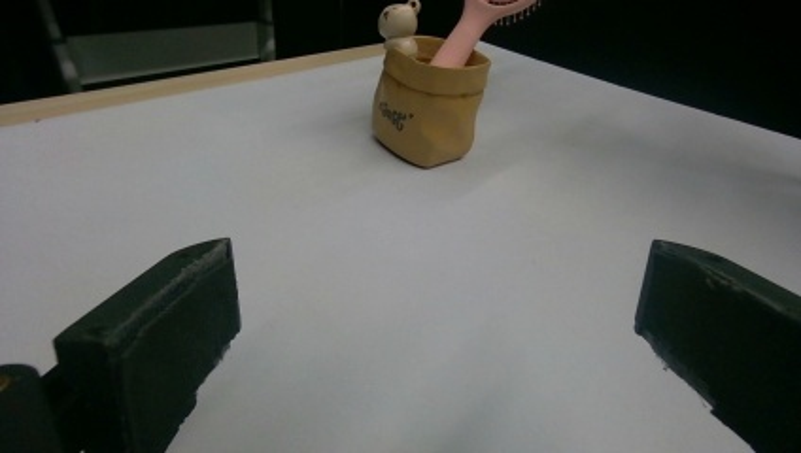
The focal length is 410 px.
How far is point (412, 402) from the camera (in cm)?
16.6
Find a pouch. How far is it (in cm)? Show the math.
Pixel: (426, 100)
Edge pixels: (377, 90), (475, 112)
Size in pixels = sqrt((475 - 377)^2 + (112 - 90)^2) = 100 px
Actual size: about 7.5 cm
Distance from the camera = focal length * actual size / size in pixels = 410 * 7.5 / 100 = 30.8 cm
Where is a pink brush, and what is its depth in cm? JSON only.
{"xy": [477, 19], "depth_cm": 29.0}
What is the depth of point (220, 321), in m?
0.080
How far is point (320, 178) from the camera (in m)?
0.286
